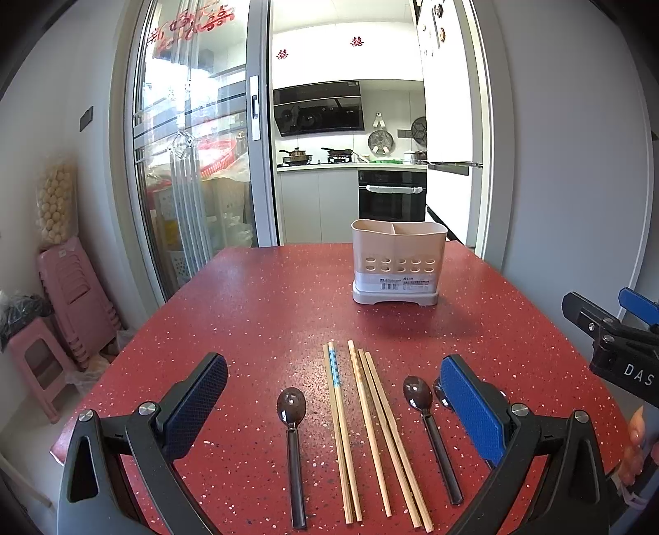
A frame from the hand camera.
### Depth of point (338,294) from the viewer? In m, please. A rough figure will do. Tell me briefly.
The distance from the camera to point (338,294) is 0.47 m.

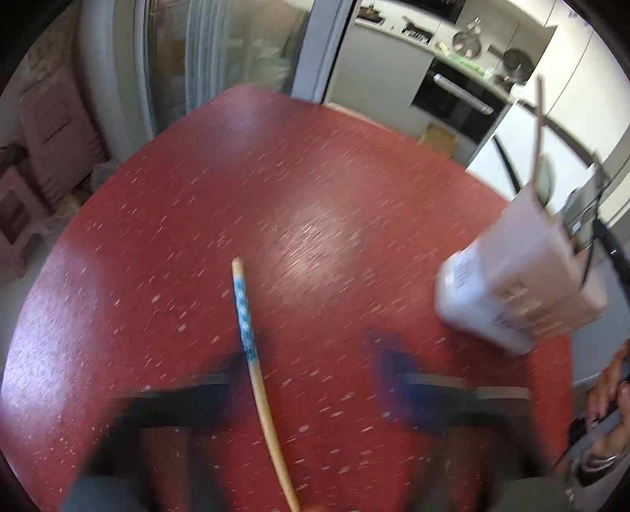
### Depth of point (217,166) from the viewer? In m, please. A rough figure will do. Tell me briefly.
The distance from the camera to point (217,166) is 0.23 m.

